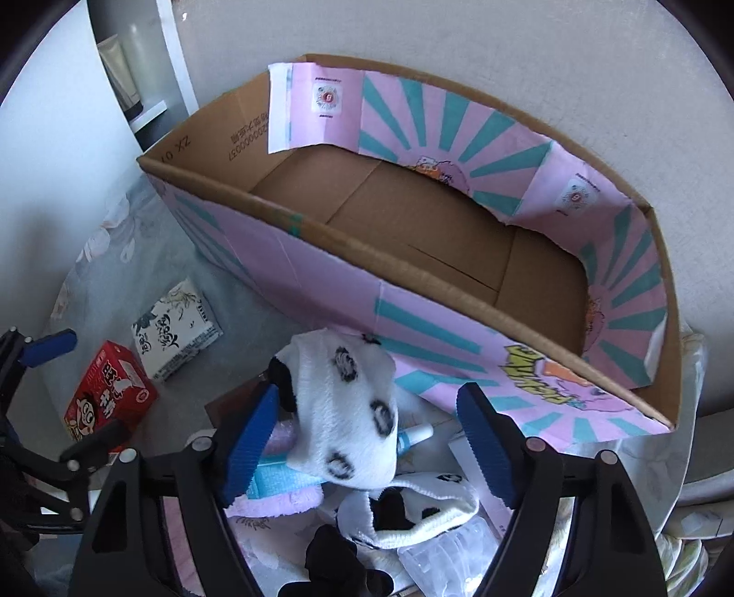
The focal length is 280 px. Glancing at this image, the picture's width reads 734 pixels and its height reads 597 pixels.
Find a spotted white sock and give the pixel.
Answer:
(349, 409)

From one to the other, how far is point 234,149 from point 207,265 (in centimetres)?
10.2

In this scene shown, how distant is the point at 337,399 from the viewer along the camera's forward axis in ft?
0.353

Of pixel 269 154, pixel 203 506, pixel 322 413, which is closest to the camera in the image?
pixel 203 506

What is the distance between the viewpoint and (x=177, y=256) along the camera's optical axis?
0.220 meters

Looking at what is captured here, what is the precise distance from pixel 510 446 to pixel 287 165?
0.278 metres

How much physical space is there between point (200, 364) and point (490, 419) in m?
0.191

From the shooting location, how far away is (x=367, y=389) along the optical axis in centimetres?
11.1

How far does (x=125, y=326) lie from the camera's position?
0.627 ft

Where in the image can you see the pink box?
(321, 276)

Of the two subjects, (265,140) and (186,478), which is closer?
(186,478)

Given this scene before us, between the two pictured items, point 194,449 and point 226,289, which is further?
point 226,289

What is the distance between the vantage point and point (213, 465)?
0.204ft

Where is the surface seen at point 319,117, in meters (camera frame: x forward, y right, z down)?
(0.219, -0.043, -0.176)

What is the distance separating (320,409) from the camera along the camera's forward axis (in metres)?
0.105

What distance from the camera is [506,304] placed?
0.194 metres

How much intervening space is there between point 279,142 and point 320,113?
1.84 inches

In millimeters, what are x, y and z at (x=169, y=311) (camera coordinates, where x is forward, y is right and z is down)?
(181, -153, 4)

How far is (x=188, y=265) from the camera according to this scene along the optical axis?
21.4 cm
